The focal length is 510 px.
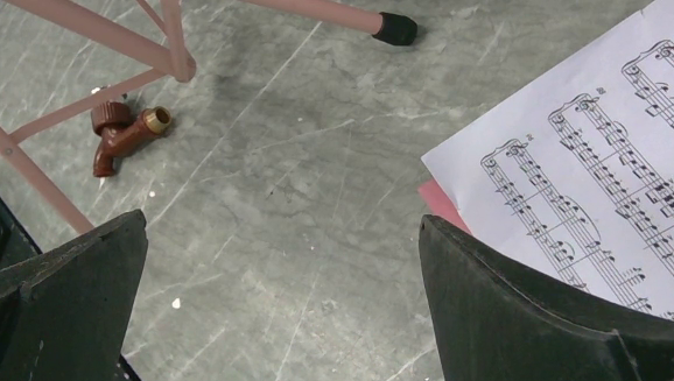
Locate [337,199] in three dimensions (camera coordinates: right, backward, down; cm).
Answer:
(0.0, -34.4, 0.6)

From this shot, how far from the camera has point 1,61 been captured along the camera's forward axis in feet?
2.349

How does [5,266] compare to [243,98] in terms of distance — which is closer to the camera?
[243,98]

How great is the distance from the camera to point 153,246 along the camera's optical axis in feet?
1.448

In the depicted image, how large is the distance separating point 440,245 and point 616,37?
20.2 centimetres

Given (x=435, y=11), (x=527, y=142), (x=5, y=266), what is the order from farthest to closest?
(x=5, y=266)
(x=435, y=11)
(x=527, y=142)

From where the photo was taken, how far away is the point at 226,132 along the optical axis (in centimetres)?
41.6

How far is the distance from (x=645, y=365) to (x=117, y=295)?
111 mm

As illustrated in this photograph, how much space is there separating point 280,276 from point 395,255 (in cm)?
9.0

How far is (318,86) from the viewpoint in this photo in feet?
1.217

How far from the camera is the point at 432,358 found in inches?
11.51

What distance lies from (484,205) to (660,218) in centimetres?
7.9

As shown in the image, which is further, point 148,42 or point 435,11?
point 148,42

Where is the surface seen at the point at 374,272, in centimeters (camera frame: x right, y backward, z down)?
(2.3, -32.0, 5.0)

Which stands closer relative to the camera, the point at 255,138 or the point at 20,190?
the point at 255,138

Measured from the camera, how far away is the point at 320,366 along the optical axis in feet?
1.080

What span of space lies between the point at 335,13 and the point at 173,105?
0.222 metres

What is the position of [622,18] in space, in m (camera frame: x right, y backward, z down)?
(0.148, -0.270, -0.090)

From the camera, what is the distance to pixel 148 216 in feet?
1.481

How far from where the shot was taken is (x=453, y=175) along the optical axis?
11.33 inches

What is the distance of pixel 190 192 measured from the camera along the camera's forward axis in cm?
42.7

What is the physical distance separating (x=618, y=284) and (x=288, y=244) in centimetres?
20.0

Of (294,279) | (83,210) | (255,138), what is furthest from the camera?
(83,210)
